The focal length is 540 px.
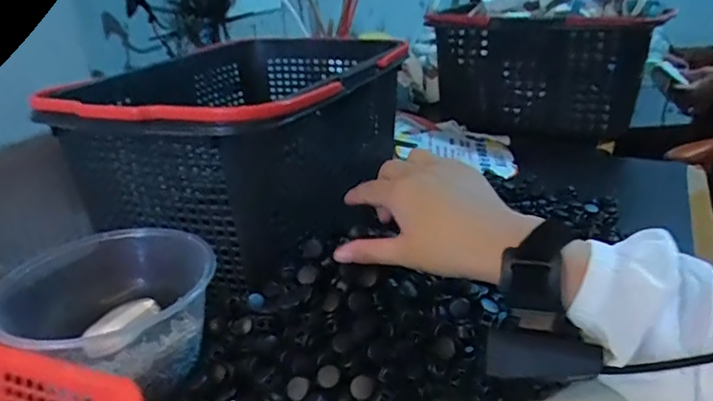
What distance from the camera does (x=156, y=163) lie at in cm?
40.9

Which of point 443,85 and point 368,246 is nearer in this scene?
point 368,246

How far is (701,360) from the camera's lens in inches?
12.39

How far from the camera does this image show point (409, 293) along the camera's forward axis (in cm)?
41.5

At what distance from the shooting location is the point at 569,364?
0.334 meters

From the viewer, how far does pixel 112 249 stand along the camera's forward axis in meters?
0.416

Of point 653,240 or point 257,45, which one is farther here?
point 257,45

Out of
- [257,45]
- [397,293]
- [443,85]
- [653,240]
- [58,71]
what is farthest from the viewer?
[443,85]

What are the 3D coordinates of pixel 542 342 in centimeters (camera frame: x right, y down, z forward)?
(11.6, 8.9, 33.9)

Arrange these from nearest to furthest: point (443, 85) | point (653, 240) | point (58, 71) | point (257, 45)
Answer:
point (653, 240) → point (58, 71) → point (257, 45) → point (443, 85)

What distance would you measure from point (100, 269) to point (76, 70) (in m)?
0.280

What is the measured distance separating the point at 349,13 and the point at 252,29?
0.237 metres

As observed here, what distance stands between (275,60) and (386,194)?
0.354m

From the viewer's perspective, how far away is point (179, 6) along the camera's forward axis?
0.784 meters

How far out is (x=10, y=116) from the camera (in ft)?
1.656

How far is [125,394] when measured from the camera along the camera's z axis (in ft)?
0.962

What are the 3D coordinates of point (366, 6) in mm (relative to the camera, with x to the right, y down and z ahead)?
(22, -435, 1215)

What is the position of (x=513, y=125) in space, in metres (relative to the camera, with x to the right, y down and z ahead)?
(0.255, -0.122, 0.883)

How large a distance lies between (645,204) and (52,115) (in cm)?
81.4

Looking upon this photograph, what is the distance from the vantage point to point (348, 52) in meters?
0.643

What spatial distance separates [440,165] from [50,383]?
28.2 centimetres

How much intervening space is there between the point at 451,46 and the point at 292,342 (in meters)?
0.644
